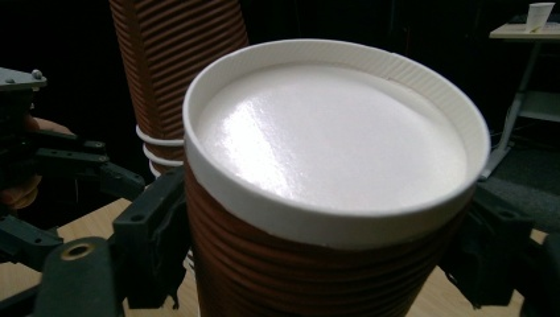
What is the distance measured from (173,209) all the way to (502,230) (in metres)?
0.078

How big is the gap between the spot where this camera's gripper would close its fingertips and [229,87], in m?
0.048

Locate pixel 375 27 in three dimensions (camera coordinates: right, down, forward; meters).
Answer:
(0.632, -0.862, 1.858)

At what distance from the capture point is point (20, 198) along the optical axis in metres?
0.218

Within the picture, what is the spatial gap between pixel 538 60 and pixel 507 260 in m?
1.968

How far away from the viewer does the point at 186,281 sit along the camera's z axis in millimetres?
386

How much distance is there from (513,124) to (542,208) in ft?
1.744

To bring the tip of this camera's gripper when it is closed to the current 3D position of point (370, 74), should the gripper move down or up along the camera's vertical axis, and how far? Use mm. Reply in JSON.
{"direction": "up", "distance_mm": 36}

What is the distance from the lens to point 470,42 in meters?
1.402

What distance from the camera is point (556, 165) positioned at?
5.137 feet

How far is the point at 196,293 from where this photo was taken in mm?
369

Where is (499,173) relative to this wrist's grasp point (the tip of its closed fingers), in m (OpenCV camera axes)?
(1.199, 0.071, 1.440)

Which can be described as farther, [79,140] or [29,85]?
[79,140]

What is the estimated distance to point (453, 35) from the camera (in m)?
1.496

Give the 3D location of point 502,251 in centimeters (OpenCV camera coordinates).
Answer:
(5.2, 2.1, 6.6)

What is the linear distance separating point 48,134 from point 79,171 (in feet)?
0.130

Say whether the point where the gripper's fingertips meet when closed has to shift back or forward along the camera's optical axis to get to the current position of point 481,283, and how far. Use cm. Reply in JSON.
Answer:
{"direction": "back", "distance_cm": 4.3}

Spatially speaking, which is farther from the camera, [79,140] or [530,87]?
[530,87]

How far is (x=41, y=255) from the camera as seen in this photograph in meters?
0.157

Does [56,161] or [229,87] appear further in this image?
[56,161]

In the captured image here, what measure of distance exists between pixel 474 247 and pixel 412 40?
210.2 cm

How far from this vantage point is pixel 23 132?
0.694 ft

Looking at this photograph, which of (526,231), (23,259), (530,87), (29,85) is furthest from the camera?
(530,87)

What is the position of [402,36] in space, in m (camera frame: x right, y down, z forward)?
(0.810, -0.808, 1.872)

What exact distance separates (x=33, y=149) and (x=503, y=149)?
82.07 inches

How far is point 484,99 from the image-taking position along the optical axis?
5.418 ft

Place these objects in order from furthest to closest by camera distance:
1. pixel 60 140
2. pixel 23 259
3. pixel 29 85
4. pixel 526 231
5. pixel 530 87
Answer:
pixel 530 87 > pixel 60 140 > pixel 29 85 > pixel 23 259 > pixel 526 231
